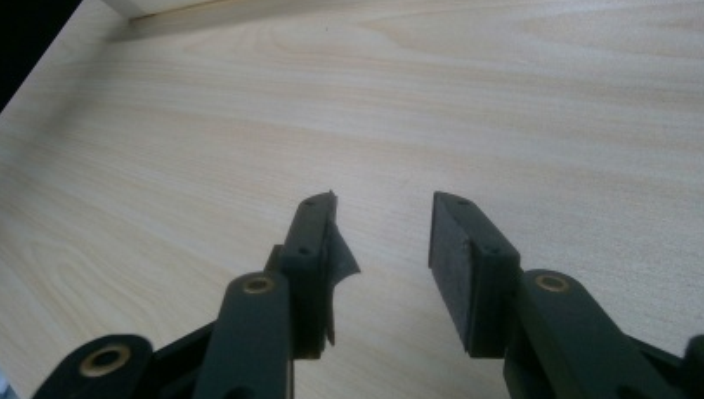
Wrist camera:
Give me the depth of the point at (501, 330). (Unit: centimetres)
7 cm
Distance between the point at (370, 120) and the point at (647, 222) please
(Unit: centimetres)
11 cm
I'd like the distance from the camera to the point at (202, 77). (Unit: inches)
10 in
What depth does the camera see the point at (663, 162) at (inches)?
5 in
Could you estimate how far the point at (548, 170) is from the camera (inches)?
5 in
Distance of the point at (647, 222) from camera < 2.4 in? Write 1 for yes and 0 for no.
0
